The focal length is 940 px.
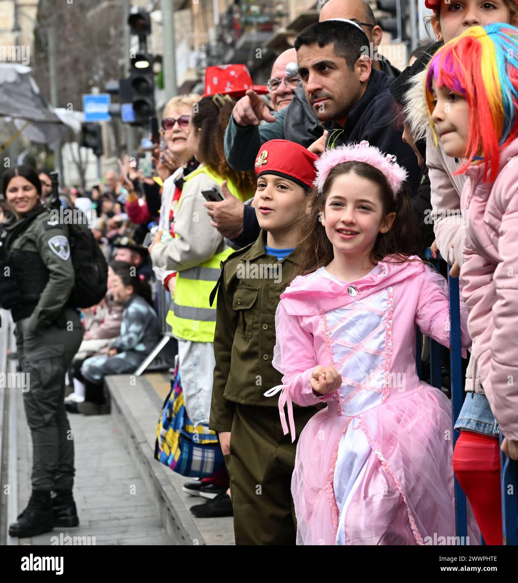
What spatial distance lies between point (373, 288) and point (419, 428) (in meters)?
0.48

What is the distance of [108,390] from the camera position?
34.9 feet

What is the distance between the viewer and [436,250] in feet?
10.3

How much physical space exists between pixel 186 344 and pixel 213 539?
1.14 meters

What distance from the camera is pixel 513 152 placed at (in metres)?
2.38

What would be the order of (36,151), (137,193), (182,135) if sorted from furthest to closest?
(36,151), (137,193), (182,135)

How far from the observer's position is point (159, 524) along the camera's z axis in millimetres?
6723

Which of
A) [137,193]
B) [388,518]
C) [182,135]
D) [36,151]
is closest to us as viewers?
[388,518]

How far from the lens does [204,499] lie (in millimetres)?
5934

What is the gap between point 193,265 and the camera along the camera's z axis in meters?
5.48

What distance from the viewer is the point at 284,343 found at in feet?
10.4

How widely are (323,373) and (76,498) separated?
16.2 ft

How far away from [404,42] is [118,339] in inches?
203

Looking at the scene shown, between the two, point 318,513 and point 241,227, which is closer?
point 318,513

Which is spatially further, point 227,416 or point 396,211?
point 227,416

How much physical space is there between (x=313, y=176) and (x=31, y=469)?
5.32 meters

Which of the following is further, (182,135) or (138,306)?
(138,306)

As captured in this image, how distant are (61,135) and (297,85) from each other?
13.9 metres

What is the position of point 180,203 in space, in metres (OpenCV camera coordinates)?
(-0.46, -0.52, 5.52)

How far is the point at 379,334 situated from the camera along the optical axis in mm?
3061

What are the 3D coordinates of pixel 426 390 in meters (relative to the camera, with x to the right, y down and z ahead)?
(0.55, 0.33, 3.10)

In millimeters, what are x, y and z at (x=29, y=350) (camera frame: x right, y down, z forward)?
(-1562, 398, 6379)

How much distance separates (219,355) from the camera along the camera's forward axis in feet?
13.3
